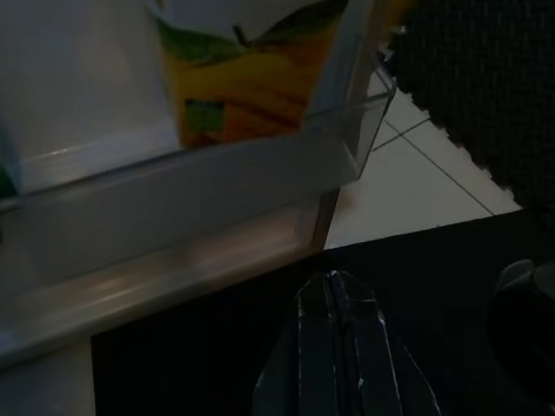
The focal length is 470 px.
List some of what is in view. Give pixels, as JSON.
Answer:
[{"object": "carton", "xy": [253, 62]}]

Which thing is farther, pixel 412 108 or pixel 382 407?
pixel 412 108

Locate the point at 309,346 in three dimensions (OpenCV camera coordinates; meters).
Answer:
(0.006, 0.024, 0.081)

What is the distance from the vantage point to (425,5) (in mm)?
914

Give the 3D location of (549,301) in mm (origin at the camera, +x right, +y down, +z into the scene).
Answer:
(183, 63, 306)

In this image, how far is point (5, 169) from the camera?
340mm

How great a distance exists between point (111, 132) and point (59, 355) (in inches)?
14.38

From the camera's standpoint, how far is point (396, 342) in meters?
0.078

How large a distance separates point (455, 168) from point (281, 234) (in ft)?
1.221

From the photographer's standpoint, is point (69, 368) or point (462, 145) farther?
point (462, 145)

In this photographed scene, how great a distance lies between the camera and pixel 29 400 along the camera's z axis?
22.58 inches

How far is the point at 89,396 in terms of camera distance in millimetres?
582

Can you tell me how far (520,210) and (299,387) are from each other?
0.840 meters

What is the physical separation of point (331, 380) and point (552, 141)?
837 millimetres

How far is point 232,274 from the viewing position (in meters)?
0.667

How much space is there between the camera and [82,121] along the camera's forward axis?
1.246 feet

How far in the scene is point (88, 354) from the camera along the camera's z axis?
2.015 ft

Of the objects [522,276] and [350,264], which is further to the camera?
[350,264]
